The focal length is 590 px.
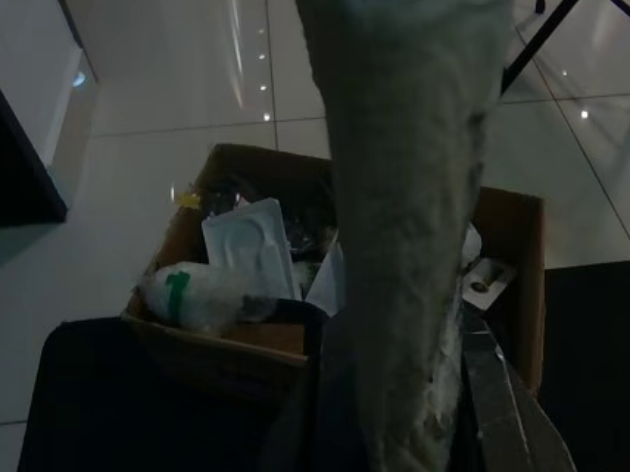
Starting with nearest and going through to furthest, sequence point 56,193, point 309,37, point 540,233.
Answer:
point 309,37
point 540,233
point 56,193

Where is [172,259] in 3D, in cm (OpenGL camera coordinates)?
(-15.8, -2.7, -65.7)

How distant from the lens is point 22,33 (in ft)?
2.872

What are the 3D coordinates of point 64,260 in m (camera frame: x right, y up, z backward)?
(-0.363, -0.037, -0.865)

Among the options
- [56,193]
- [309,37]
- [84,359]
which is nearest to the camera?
[309,37]

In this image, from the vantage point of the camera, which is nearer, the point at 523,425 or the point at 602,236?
the point at 523,425

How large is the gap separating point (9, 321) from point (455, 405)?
0.862 m

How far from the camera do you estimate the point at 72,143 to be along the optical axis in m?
0.961

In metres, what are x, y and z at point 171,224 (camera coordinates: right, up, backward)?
(-0.162, 0.012, -0.671)

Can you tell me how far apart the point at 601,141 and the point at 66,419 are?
3.034ft

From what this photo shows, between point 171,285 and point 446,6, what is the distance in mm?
560

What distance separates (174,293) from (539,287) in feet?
1.224

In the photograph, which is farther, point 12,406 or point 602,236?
point 602,236

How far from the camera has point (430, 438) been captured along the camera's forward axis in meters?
0.060

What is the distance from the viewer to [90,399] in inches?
28.01

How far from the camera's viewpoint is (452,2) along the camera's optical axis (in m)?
0.054

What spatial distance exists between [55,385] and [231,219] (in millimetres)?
310

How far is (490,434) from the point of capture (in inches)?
2.49

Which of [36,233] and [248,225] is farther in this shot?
[36,233]

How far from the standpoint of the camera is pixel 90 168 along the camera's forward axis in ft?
3.208

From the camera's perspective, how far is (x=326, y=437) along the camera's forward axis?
6.5cm

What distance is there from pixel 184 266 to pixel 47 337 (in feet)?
1.004

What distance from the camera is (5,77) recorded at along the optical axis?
81.2cm
